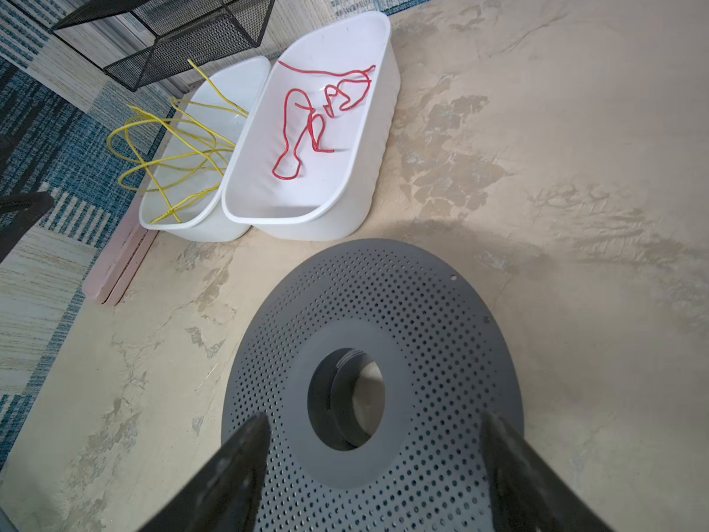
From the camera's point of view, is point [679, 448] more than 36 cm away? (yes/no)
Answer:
No.
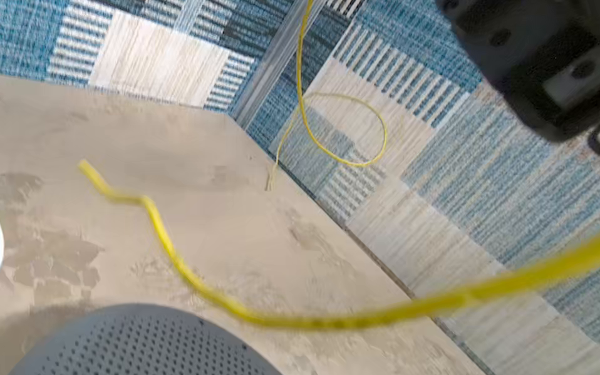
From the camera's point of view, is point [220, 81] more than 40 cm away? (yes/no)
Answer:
Yes.
